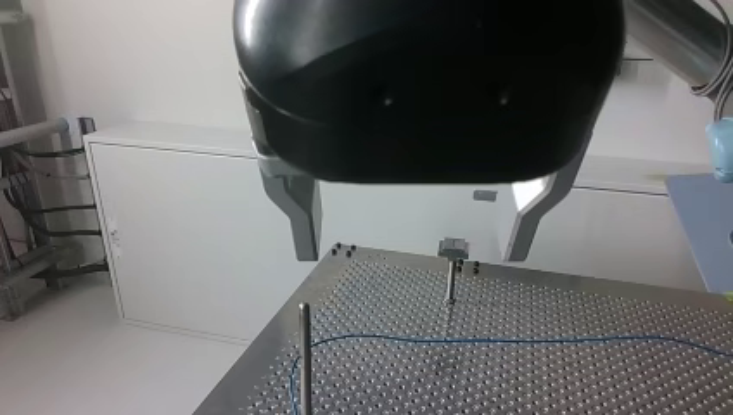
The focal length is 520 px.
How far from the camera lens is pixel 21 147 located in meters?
1.888

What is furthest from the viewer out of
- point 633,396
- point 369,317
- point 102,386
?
point 102,386

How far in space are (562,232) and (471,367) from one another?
0.790m

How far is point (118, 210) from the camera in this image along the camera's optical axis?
174.7 cm

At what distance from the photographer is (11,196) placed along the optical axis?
1910 millimetres

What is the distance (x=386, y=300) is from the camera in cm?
85.1

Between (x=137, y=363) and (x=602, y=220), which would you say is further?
(x=137, y=363)

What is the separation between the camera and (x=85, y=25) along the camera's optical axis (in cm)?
179.0

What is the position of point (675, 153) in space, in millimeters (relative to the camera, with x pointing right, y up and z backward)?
(838, 197, -1461)

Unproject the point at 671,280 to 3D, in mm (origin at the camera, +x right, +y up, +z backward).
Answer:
(765, -146, -1349)

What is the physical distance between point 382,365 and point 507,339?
0.180 meters

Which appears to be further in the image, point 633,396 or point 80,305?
point 80,305

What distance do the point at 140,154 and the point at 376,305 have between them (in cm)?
113.3

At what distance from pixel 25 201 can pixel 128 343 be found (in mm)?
681

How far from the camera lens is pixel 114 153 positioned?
1.661 metres

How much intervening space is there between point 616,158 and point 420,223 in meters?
0.595

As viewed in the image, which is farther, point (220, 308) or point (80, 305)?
point (80, 305)

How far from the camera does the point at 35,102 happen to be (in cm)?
197.1

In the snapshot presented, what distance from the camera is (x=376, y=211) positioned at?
1.490 meters

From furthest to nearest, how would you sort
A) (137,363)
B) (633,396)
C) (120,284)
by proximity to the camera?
(120,284), (137,363), (633,396)

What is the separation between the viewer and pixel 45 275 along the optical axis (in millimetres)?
2078

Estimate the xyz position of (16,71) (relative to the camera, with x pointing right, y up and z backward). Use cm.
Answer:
(-131.5, 56.2, -193.8)

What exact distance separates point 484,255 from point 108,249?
4.221 feet
